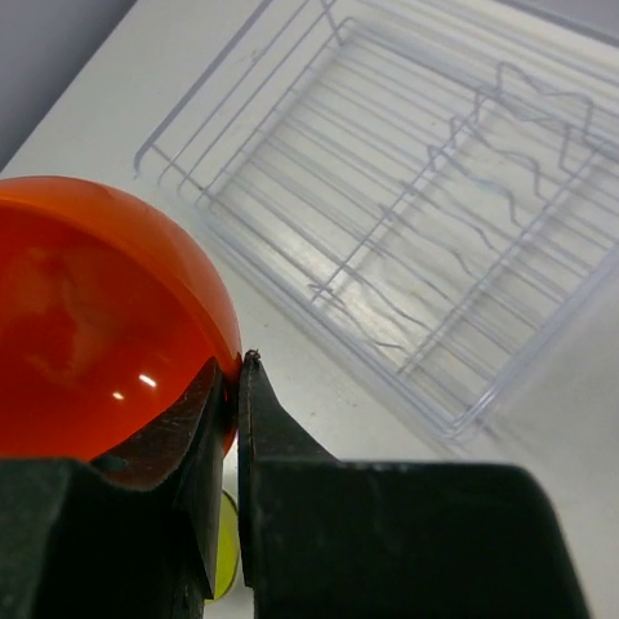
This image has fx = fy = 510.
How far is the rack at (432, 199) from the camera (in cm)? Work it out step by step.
Actual span ~ 36.2 cm
Edge pixels: (288, 311), (521, 39)
Span in pixels = sqrt((521 - 288)**2 + (311 - 39)**2) = 358 px
Depth = focal length * actual span / span in pixels = 510 * 36.2 / 358 = 51.6 cm
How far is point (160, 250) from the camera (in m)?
0.124
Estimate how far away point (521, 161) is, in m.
0.476
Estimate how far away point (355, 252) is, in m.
0.517
